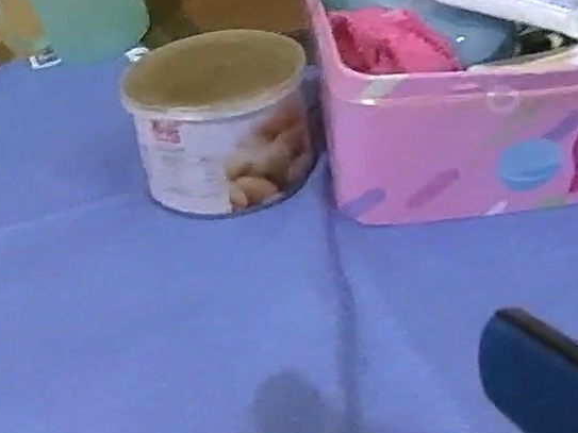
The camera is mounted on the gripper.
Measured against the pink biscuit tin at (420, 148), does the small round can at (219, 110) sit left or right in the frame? Left
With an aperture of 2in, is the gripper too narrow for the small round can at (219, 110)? Yes
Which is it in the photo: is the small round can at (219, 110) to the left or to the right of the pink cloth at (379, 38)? Left
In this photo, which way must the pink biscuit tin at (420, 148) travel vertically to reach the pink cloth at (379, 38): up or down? Up
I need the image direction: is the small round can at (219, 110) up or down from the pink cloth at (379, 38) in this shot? Down
